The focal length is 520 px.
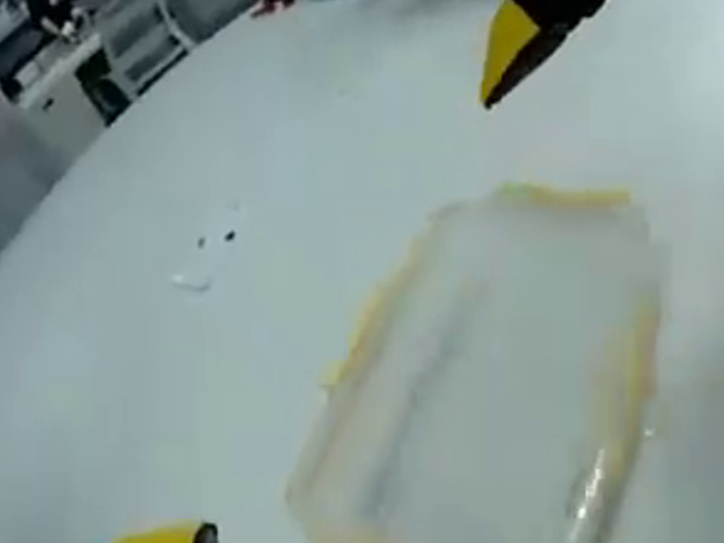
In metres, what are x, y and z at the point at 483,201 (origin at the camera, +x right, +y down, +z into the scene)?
(0.080, -0.048, 0.343)

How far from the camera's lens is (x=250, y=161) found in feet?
1.688

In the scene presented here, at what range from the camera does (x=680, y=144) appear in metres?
0.308

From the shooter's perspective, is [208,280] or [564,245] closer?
[564,245]

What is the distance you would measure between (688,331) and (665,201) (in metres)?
0.099

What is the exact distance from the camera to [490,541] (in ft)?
0.664

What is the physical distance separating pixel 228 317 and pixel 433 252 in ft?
0.508

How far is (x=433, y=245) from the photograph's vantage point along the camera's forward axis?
33.3 cm

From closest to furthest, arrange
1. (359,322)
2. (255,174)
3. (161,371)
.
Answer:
(359,322) → (161,371) → (255,174)

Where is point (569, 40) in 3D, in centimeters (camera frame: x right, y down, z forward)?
(19.4, -23.5, 45.8)

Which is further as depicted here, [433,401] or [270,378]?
[270,378]

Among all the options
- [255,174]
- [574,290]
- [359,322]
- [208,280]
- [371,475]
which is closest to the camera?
[371,475]

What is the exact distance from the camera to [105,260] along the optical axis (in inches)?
20.44

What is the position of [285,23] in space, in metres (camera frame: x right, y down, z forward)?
(-0.157, -0.423, 0.842)

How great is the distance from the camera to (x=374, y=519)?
0.763ft

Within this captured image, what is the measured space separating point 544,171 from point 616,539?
0.246 m

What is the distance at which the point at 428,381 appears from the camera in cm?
27.0

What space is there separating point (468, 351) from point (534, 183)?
13.4 centimetres

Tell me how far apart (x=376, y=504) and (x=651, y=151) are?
28.6 centimetres

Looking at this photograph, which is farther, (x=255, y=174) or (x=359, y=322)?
(x=255, y=174)

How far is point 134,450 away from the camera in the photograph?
328 mm

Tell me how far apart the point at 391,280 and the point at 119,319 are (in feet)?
0.863

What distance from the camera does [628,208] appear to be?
0.950ft
